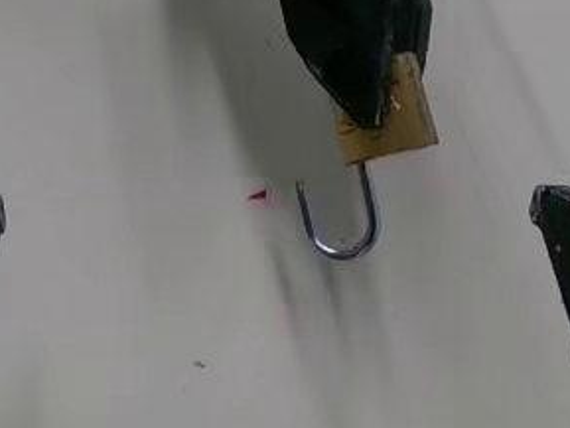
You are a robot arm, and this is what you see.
[request] how far away is the surface at column 322, row 371 from the surface at column 200, row 75
(in meters) Round it. Leave out the unit.
[reply] 0.10
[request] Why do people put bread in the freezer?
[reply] Freezing bread keeps it from going stale or mouldy for much longer.
[request] How far off is the brass padlock at pixel column 395, row 123 from whoever took this picture (meters)? Round it. Leave out the unit.
[reply] 0.19
[request] Any idea how far the surface at column 286, row 367 is from the brass padlock at pixel column 395, row 123 (meters)? Round it. Leave out the unit.
[reply] 0.07
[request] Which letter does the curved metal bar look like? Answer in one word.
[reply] U
[request] Quick sanity check: the surface at column 286, row 367 more than 0.09 m out from the camera? Answer yes or no.
[reply] Yes.
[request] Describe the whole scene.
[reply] A dark gripper at the top of the view holds a padlock with its shackle open, above a plain pale surface. There is a small red mark near the middle and a tiny dark speck lower down. Parts of other dark objects show at the left and right edges.
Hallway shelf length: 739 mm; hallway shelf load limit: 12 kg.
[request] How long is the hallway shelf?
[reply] 739 mm
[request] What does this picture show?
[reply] It shows a dark gripper holding an open padlock over a pale, mostly bare surface.
